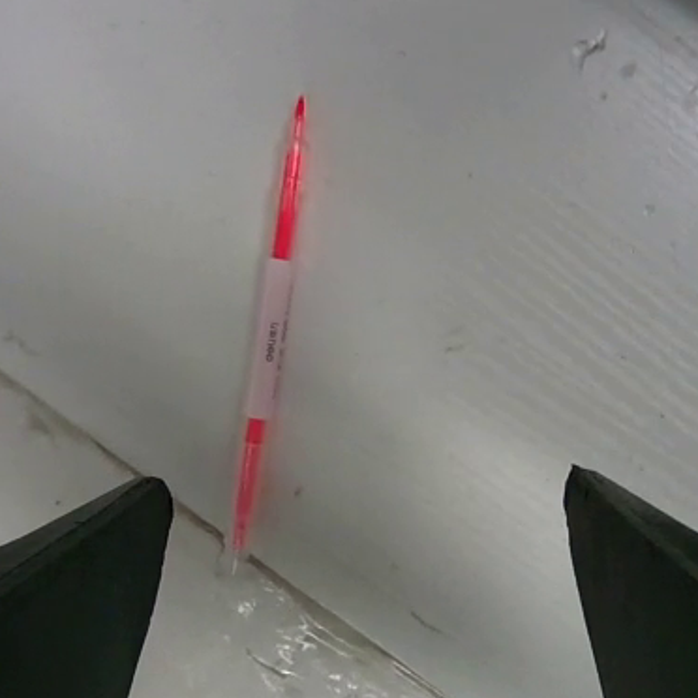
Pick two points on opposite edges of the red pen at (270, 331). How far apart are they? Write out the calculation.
Actual size: about 14.3 cm
Edges: (239, 559), (303, 96)
Size in pixels = sqrt((303 - 239)^2 + (559 - 96)^2) = 467 px
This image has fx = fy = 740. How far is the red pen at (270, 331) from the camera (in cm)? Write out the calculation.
Distance = focal length * actual size / size in pixels = 740 * 14.3 / 467 = 22.7 cm
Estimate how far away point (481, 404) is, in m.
0.220
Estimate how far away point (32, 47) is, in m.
0.219
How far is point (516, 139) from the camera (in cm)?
20.4
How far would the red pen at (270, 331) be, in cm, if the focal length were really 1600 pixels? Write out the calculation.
Distance = focal length * actual size / size in pixels = 1600 * 14.3 / 467 = 49.0 cm
